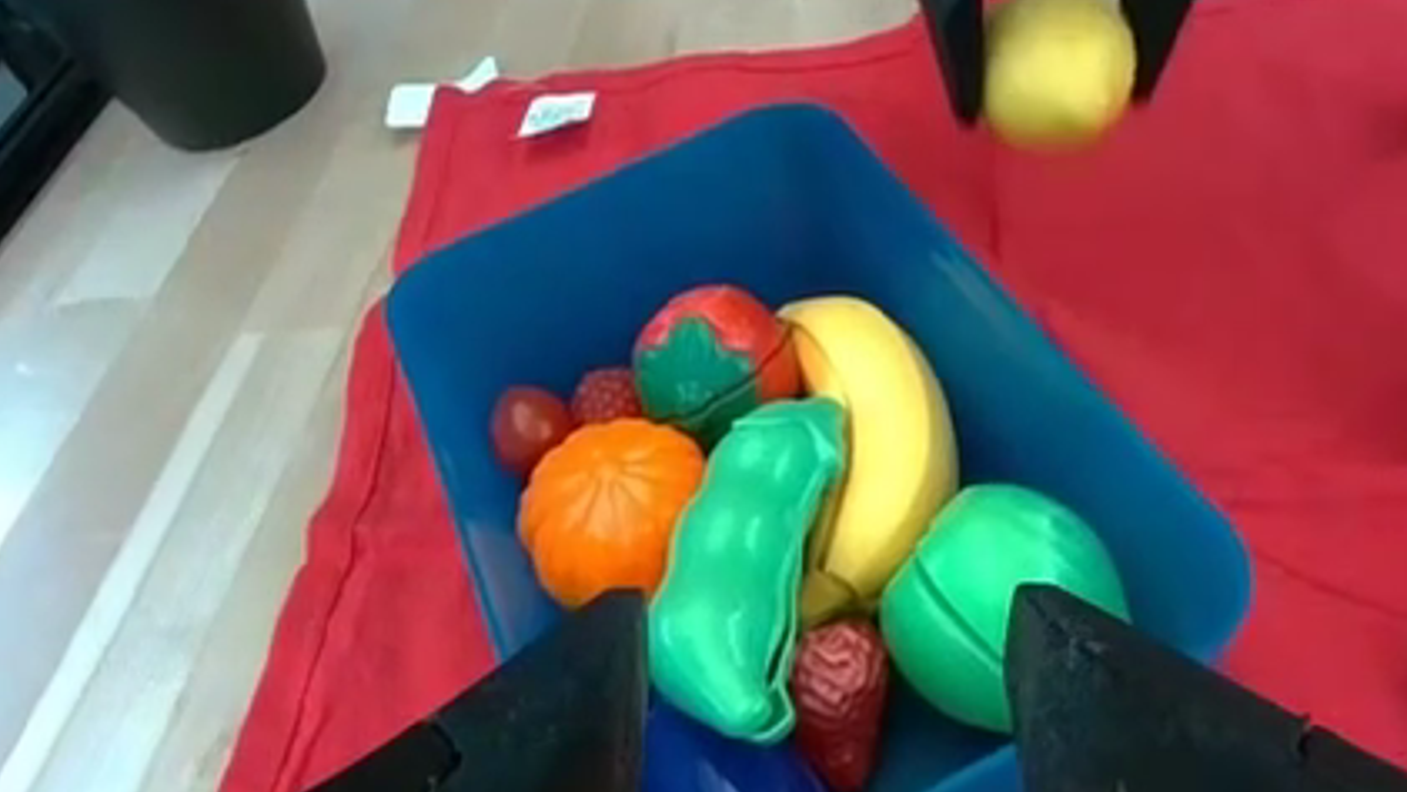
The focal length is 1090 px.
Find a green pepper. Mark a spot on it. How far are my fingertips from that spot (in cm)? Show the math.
Where the fingertips would meet: pixel (830, 645), depth: about 11.0 cm
Green pepper: pixel (753, 559), depth: about 22.0 cm
Ahead = object depth - fingertip depth = 22.0 - 11.0 = 11.0 cm
Right of the fingertips: about -0.5 cm
Down from the fingertips: about 0.2 cm
Distance = sqrt(ahead^2 + right^2 + down^2) = sqrt(11.0^2 + (-0.5)^2 + 0.2^2) = 11.0 cm
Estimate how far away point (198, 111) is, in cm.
45.4
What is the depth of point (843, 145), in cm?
28.2
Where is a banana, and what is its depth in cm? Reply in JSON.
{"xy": [897, 426], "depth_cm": 25.8}
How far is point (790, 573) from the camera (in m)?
0.22
